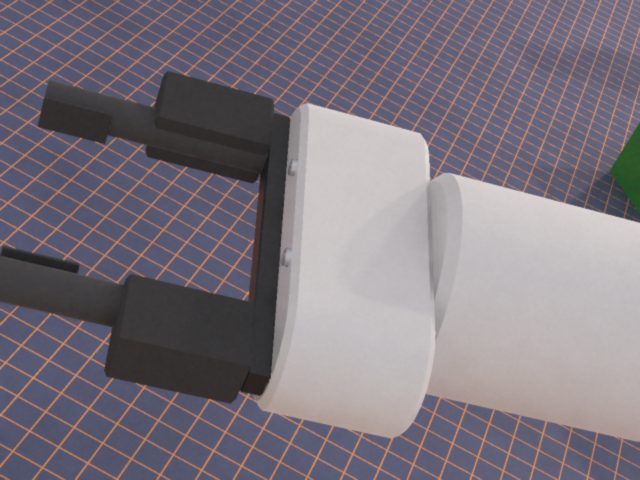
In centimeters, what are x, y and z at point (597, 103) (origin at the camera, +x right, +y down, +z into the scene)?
(17.9, -8.8, 83.8)

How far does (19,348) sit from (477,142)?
0.339 metres

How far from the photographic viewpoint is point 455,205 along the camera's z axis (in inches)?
13.63

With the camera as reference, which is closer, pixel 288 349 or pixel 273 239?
pixel 288 349

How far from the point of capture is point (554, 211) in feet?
1.172

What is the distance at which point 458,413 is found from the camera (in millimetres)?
544

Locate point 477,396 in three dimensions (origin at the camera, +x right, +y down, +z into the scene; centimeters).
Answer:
(4.3, 4.3, 35.6)

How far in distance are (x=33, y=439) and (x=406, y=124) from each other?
1.106ft

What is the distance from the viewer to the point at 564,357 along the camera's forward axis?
34.5cm

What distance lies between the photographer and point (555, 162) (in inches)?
29.63

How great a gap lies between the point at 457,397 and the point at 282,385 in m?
0.062

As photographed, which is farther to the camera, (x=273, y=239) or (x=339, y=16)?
(x=339, y=16)

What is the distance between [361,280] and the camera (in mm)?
333

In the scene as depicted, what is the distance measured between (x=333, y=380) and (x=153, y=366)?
0.044m

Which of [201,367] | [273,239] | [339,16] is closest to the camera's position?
[201,367]

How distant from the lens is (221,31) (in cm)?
72.4

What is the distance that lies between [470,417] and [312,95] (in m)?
0.232

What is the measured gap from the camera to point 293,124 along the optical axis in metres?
0.381

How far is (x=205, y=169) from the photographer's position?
37.9 centimetres

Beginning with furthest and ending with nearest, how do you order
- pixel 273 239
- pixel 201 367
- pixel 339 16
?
pixel 339 16
pixel 273 239
pixel 201 367

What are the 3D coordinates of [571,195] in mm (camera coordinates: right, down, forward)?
(141, -25, 729)

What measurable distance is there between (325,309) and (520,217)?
0.207 ft

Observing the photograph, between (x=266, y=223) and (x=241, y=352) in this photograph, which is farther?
(x=266, y=223)
